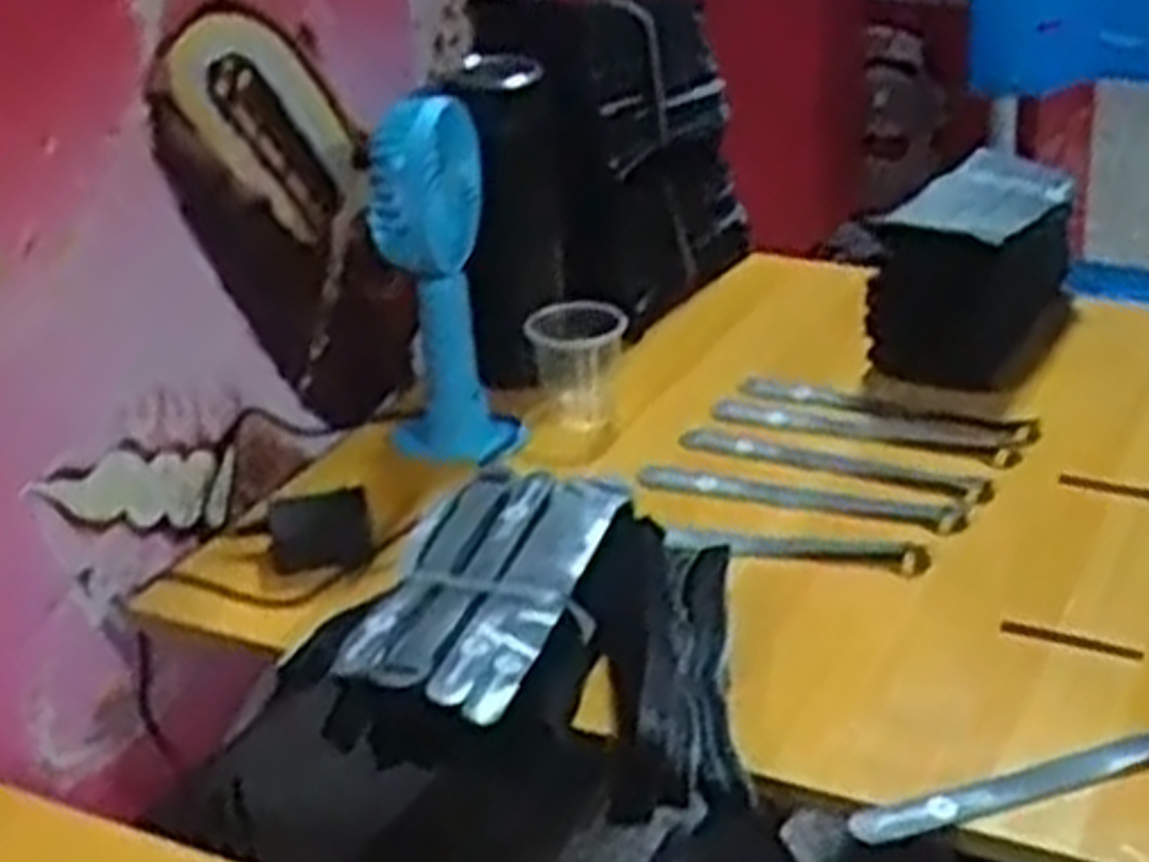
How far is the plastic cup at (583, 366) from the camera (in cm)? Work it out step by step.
Edges: (580, 299), (580, 432)
Actual size ≈ 8.7 cm
Apparent size = 432 - 299 = 133 px
Focal length ≈ 1650 px
Distance from the camera = focal length * actual size / apparent size = 1650 * 8.7 / 133 = 107.9 cm
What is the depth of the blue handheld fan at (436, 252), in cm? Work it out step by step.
Edges: (406, 97), (465, 462)
Actual size ≈ 22.9 cm
Apparent size = sqrt((465 - 406)^2 + (462 - 97)^2) = 370 px
Distance from the camera = focal length * actual size / apparent size = 1650 * 22.9 / 370 = 102.1 cm
